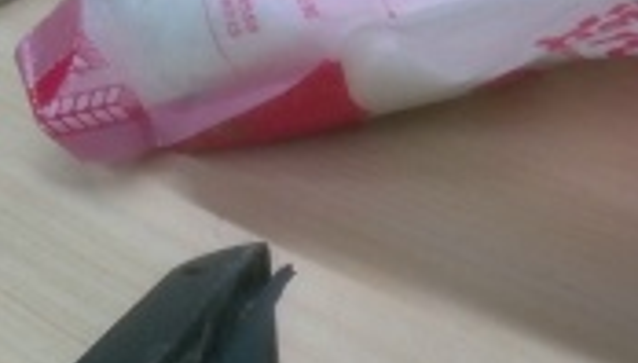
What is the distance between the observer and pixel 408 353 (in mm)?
157

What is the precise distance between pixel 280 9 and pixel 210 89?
31 mm

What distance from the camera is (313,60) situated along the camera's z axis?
156 mm

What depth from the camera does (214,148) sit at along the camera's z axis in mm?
204

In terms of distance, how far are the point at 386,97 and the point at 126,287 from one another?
7.1cm

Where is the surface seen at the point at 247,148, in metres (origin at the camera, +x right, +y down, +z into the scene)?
(-0.016, -0.008, 0.204)

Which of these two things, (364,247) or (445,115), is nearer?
(364,247)

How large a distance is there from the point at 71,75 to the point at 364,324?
0.090m

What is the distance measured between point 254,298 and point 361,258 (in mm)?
83

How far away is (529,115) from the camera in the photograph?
191 mm

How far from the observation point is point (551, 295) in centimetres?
15.7

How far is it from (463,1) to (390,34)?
1.6 centimetres

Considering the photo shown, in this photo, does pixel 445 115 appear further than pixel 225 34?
Yes

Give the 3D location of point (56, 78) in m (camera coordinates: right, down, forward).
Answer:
(-0.058, -0.023, 0.199)

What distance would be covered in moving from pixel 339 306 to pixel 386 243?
0.018 m

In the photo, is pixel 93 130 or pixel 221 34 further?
pixel 93 130

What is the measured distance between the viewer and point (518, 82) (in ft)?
0.653

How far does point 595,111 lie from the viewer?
0.613ft

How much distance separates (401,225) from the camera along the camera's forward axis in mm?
178

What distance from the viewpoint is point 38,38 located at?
203mm

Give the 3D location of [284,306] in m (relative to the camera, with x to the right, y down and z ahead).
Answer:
(-0.007, 0.026, 0.172)

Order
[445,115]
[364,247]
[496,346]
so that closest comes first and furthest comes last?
[496,346], [364,247], [445,115]

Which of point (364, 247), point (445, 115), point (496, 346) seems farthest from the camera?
point (445, 115)
